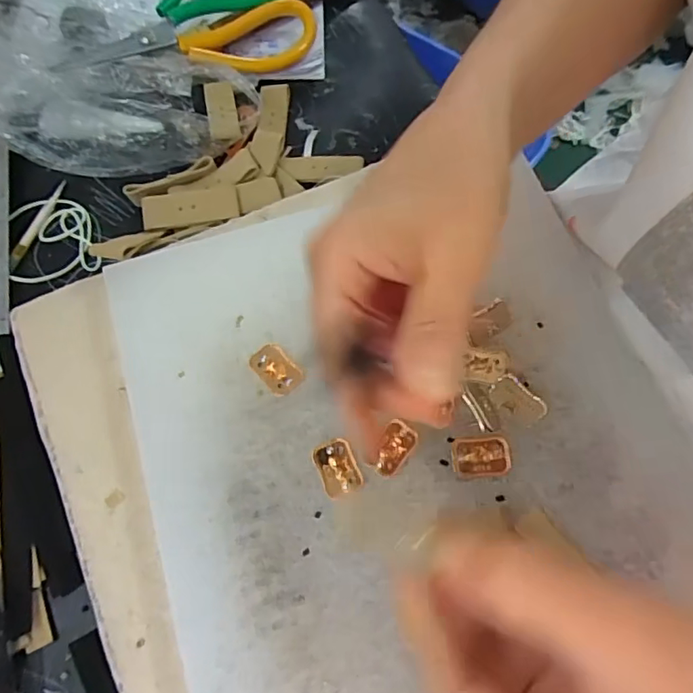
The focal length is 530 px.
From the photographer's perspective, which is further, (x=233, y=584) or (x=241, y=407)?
(x=241, y=407)

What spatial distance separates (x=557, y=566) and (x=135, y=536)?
20.5 centimetres

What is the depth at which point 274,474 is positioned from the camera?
0.26 meters

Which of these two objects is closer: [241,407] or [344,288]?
[344,288]

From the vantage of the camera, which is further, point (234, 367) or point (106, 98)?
point (106, 98)

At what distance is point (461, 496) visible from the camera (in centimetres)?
25.2

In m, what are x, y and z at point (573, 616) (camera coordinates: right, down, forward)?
(0.058, 0.069, 0.137)

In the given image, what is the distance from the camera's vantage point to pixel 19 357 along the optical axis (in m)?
0.30

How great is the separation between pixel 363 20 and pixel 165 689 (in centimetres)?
46.8

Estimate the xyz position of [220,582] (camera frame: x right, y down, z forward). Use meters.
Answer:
(-0.057, 0.106, 0.240)

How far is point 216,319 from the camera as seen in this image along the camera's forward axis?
284mm

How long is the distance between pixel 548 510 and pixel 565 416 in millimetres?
47

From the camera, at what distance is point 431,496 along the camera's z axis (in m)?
0.25

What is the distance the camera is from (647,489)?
25.5cm

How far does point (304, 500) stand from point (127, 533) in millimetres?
92

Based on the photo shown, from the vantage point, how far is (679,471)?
25.8 centimetres

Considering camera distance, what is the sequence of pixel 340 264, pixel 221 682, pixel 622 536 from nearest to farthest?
pixel 340 264
pixel 221 682
pixel 622 536

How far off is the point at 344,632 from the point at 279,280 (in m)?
0.17

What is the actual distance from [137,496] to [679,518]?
266 mm

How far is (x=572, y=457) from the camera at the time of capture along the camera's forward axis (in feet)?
0.85

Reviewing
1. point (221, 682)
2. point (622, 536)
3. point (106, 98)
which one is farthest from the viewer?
point (106, 98)

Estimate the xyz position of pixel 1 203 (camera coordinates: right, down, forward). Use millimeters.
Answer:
(-231, -96, 356)

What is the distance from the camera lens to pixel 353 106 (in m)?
0.39
